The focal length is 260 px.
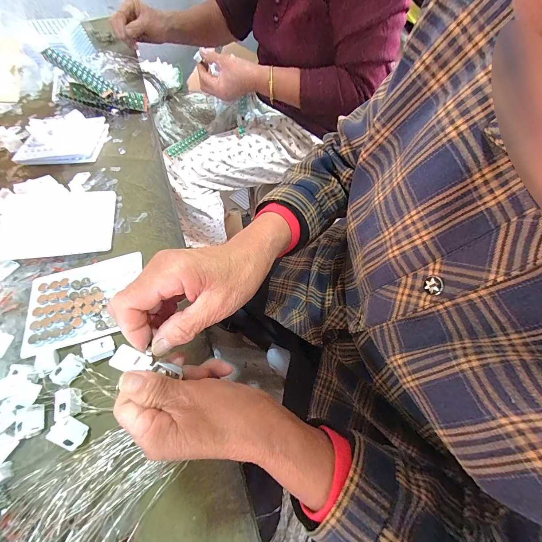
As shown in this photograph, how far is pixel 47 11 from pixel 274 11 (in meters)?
1.413

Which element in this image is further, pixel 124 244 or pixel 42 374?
pixel 124 244

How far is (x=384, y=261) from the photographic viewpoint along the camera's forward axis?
0.718 ft

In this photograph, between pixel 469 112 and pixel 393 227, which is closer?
pixel 469 112

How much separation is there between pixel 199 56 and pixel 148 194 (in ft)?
1.103

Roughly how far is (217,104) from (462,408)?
0.713 m

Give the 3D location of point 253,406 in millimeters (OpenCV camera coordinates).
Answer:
(-12, 98, 186)

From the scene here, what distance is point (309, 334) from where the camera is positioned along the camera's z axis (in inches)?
13.82

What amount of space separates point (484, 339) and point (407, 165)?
0.133 meters

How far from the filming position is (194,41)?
661 mm

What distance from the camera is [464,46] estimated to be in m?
0.169

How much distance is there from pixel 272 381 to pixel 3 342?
0.764 meters

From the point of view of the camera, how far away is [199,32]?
2.129ft

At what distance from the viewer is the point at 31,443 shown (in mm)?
238

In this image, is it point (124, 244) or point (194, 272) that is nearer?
point (194, 272)

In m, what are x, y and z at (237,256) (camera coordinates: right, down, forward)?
(-0.028, -0.013, 0.220)

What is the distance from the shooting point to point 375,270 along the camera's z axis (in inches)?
9.08

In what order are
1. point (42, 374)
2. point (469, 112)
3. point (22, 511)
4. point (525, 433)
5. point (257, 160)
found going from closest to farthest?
point (525, 433), point (469, 112), point (22, 511), point (42, 374), point (257, 160)

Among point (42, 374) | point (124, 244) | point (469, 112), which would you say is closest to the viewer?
point (469, 112)

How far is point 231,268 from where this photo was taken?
0.690 feet

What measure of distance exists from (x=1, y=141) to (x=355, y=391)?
69.2cm

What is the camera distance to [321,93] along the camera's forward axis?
0.495 m

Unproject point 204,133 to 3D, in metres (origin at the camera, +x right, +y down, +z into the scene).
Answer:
(-0.157, -0.324, 0.608)
